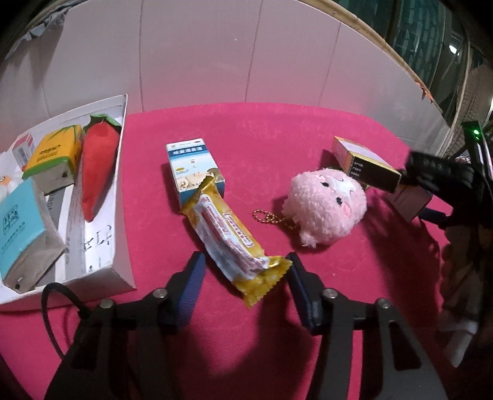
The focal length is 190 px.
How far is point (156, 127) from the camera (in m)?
0.229
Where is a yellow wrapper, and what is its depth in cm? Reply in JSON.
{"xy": [228, 234], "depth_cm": 10.4}
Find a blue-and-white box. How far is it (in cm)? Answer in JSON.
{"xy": [194, 166], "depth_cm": 14.4}
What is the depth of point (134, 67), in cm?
19.8
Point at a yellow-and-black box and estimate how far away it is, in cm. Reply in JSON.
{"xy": [364, 163], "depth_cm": 13.4}
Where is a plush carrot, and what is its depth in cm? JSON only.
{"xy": [99, 175], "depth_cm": 11.5}
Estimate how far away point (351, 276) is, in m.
0.126
